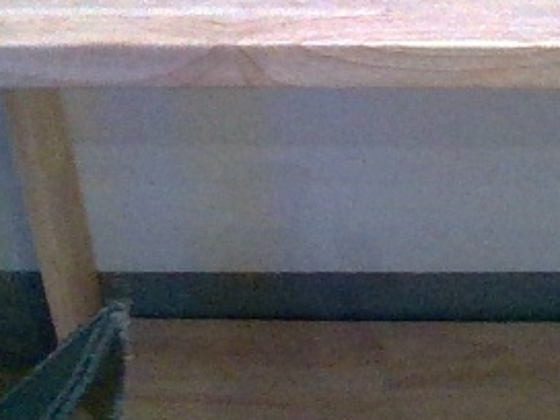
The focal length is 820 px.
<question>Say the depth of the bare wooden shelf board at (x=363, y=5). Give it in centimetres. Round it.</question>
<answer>29 centimetres</answer>
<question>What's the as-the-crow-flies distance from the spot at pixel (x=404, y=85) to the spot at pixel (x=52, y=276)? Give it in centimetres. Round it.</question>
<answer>47 centimetres</answer>
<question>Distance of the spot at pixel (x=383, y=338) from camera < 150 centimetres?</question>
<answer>yes</answer>
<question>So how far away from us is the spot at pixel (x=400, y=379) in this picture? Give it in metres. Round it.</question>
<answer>0.69 metres</answer>
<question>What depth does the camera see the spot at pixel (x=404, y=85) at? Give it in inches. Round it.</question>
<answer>11 inches</answer>
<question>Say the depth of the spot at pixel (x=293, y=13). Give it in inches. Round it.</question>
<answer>11 inches</answer>
